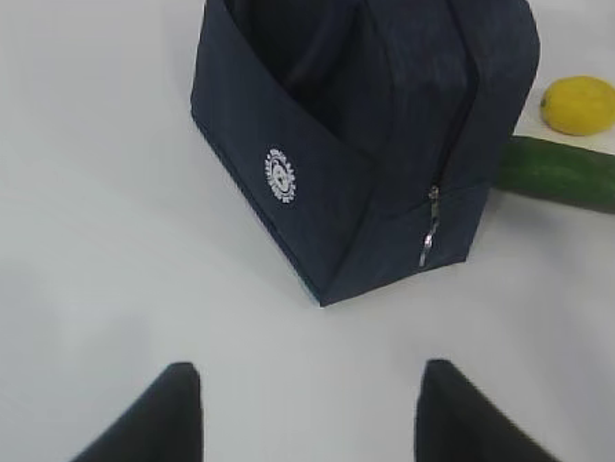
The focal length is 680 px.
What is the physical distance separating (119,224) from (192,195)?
0.06m

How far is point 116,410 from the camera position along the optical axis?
364mm

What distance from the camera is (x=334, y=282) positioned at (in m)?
0.40

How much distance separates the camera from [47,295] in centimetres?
40.4

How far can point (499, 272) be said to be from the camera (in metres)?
0.47

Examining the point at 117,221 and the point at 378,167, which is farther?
the point at 117,221

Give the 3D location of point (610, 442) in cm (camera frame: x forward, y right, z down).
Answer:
(40.1, 17.6, 12.3)

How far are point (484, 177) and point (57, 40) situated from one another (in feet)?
1.23

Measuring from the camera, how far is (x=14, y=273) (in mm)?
411

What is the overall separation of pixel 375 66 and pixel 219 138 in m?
0.20

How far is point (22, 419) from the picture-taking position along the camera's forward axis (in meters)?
0.35

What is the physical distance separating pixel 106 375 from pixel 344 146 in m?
0.18

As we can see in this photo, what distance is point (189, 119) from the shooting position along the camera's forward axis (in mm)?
525

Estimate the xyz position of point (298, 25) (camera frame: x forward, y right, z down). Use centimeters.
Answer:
(35.5, -0.5, -10.7)

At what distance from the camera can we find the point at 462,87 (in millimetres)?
323

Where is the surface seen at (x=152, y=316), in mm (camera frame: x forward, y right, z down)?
(405, -93, 51)

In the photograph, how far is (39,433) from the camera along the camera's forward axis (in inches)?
13.79

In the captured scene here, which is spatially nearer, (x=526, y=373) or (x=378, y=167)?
(x=378, y=167)

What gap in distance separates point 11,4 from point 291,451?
460 millimetres

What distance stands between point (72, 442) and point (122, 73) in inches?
12.22
